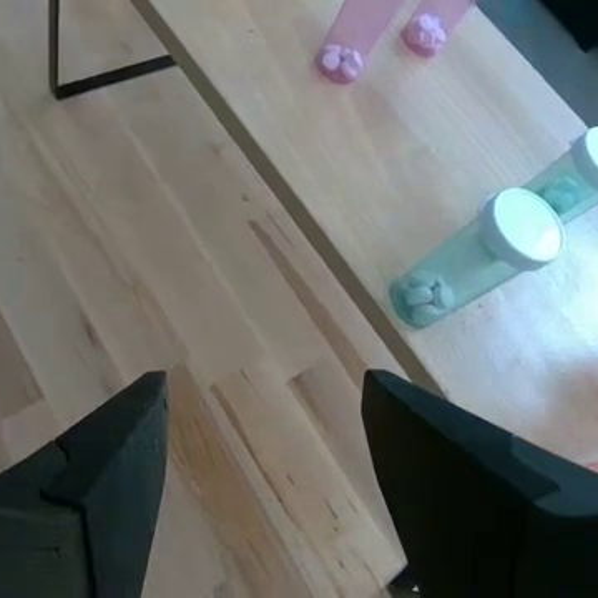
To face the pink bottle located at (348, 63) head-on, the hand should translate 49 millimeters to the right and 72 millimeters up.
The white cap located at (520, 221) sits 104 millimeters from the gripper's fingertips.
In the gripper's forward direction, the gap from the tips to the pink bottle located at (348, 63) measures 190 millimeters.
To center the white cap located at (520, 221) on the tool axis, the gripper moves 79 millimeters to the right and 21 millimeters up.
